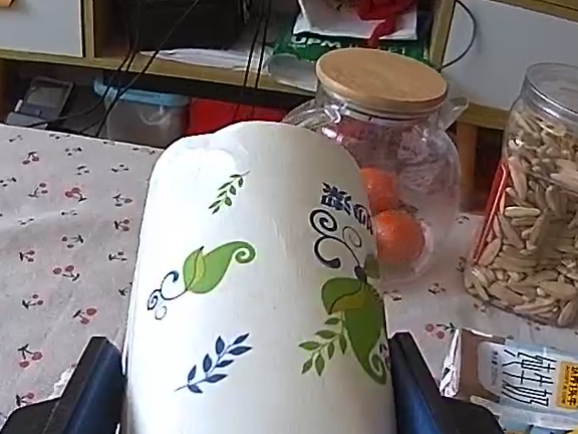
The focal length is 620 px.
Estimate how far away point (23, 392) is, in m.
0.298
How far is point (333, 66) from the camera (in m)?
0.371
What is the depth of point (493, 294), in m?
0.383
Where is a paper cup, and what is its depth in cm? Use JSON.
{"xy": [261, 425], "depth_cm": 8.8}
